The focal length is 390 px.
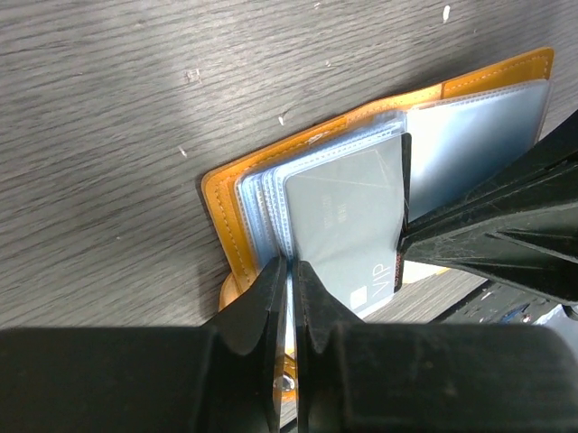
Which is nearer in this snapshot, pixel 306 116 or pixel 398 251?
pixel 306 116

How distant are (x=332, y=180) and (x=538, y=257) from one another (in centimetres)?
10.2

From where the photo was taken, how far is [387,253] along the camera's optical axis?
0.17 m

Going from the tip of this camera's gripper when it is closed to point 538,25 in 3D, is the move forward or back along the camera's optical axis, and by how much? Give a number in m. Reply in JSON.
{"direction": "forward", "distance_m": 0.034}

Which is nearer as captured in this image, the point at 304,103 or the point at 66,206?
the point at 66,206

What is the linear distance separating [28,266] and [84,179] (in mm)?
30

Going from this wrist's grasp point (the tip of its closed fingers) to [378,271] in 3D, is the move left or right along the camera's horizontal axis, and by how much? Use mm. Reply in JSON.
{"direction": "right", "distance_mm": 41}

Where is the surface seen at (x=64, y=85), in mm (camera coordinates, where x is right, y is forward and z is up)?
(-55, 95, 32)

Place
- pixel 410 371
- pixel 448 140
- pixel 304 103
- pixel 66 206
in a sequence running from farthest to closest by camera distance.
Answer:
1. pixel 448 140
2. pixel 304 103
3. pixel 66 206
4. pixel 410 371

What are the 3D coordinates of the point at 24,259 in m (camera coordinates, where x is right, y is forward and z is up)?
(-0.073, 0.108, -0.012)

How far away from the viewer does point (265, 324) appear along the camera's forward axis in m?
0.09

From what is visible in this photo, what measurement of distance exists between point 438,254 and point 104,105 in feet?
0.45

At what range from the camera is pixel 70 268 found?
11.6cm

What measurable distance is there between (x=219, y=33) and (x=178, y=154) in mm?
36

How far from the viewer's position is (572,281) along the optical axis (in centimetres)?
16.6

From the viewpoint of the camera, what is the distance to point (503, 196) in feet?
0.49

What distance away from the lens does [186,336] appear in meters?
0.04

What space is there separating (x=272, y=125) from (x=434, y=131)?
0.07m

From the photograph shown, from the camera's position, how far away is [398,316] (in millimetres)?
234

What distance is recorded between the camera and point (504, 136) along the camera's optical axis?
0.17 meters

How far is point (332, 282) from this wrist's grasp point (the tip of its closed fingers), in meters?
0.02

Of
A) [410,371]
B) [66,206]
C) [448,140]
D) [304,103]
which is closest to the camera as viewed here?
[410,371]

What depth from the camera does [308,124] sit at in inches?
5.45

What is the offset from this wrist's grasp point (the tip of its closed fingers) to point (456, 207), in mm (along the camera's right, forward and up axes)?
(70, 11, 23)

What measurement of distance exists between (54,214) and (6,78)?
0.117 ft

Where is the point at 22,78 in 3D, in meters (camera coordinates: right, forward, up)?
(-0.062, 0.091, 0.032)

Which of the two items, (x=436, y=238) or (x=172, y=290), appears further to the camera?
(x=436, y=238)
